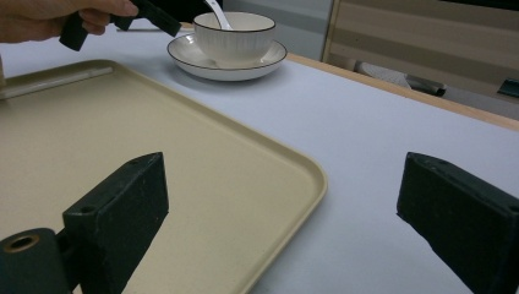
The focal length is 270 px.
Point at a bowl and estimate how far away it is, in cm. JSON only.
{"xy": [236, 47], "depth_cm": 34.4}
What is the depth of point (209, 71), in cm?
34.0
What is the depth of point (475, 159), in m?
0.268
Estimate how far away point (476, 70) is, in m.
1.084
